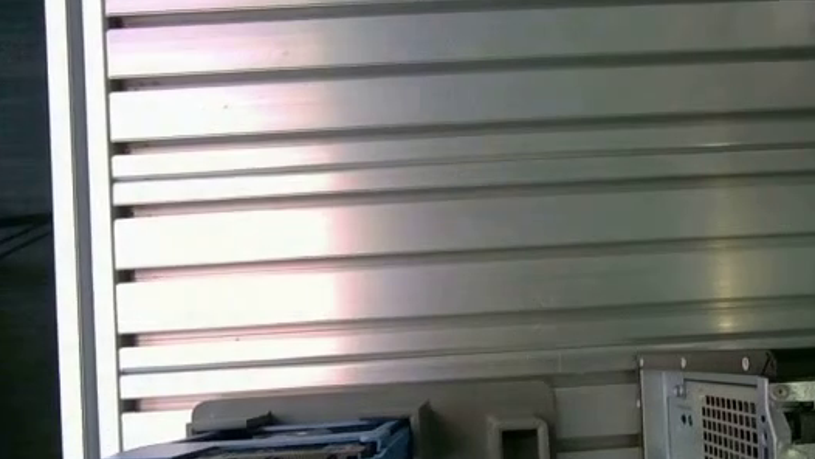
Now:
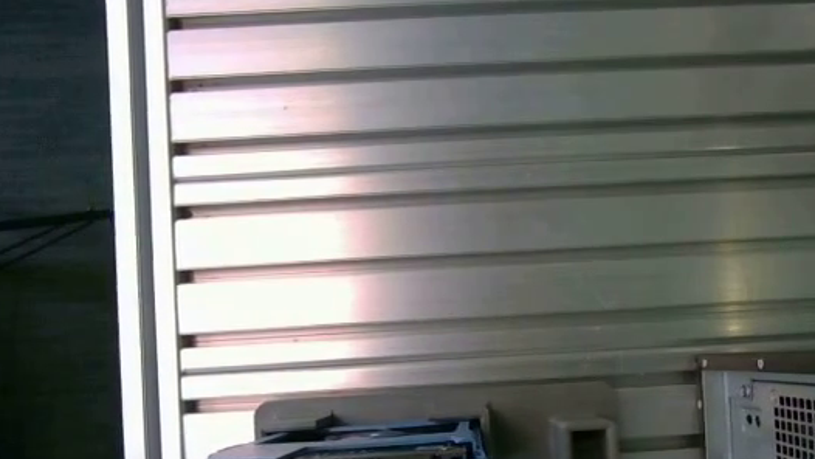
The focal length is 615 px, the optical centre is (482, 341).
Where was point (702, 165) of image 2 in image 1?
[643, 163]
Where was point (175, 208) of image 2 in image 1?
[115, 207]
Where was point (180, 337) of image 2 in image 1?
[119, 336]
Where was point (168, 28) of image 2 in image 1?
[107, 27]
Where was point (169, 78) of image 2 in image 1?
[109, 77]
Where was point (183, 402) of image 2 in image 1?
[122, 401]
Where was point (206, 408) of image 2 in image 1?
[146, 407]
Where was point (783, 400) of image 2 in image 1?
[708, 400]
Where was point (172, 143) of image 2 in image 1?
[112, 142]
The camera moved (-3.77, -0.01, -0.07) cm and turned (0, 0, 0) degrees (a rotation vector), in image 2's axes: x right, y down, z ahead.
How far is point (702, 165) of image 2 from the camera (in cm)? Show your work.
Same point in image 1: (643, 163)
Lens distortion: small
Corrected for the turn = (643, 163) rotated by (0, 0, 0) degrees = (643, 163)
Shift in x = 643 - 702 = -59 px
Pixels from centre = 643 - 482 = 161 px
Depth = (focal length * move right - pixels from centre * move ahead) / shift = (615 * (-3.77) - 161 * (-0.07)) / (-59) = (-2318.55 - (-11.27)) / (-59) = -2307.28 / (-59) = 39.1 cm
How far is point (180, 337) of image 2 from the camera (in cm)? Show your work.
Same point in image 1: (119, 336)
Lens distortion: small
Corrected for the turn = (119, 336) rotated by (0, 0, 0) degrees = (119, 336)
Shift in x = 119 - 180 = -61 px
Pixels from centre = 119 - 482 = -363 px
Depth = (focal length * move right - pixels from centre * move ahead) / shift = (615 * (-3.77) - (-363) * (-0.07)) / (-61) = (-2318.55 - 25.41) / (-61) = -2343.96 / (-61) = 38.4 cm
